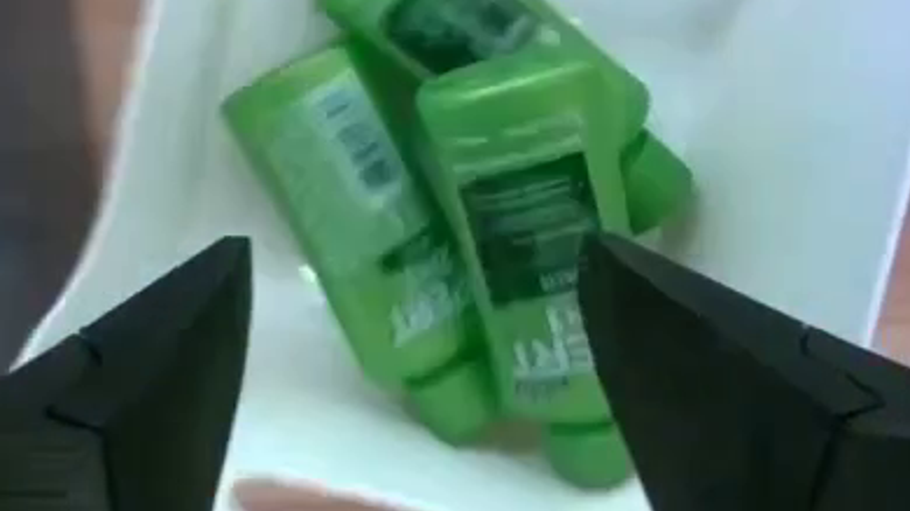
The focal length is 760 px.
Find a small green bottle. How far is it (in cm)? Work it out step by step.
Location: (309, 124)
Edges: (279, 70), (479, 434)
Size in pixels = sqrt((479 - 279)^2 + (434 - 70)^2) = 415 px
True size ≈ 9.7 cm
Depth = focal length * true size / size in pixels = 760 * 9.7 / 415 = 17.8 cm
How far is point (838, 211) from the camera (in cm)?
13.3
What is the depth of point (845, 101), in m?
0.138
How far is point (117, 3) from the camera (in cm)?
20.6
